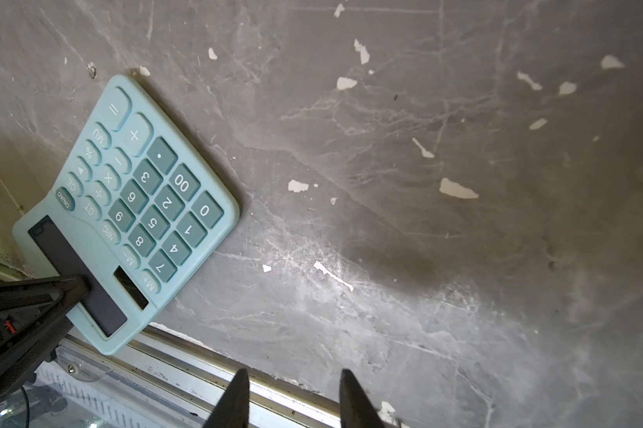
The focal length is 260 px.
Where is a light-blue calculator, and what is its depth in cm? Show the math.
Pixel: (138, 210)
Edge pixels: (63, 166), (186, 281)
Apparent size = sqrt((186 - 63)^2 + (281 - 166)^2) = 168 px
Real size: about 12.4 cm
Distance from the camera = focal length * real size / apparent size = 260 * 12.4 / 168 = 19.2 cm
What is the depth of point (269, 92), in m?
0.15
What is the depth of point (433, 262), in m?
0.14
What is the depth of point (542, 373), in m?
0.13
